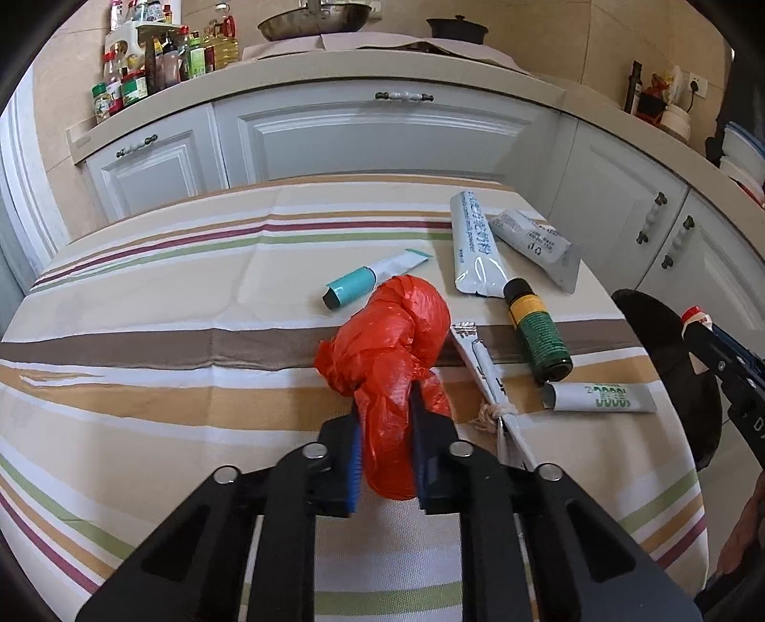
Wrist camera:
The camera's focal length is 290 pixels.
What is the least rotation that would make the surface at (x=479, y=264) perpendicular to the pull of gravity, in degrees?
Approx. 19 deg
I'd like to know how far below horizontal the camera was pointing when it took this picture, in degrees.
Approx. 47 deg
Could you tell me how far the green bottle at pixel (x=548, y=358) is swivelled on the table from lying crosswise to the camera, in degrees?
Approx. 83 deg
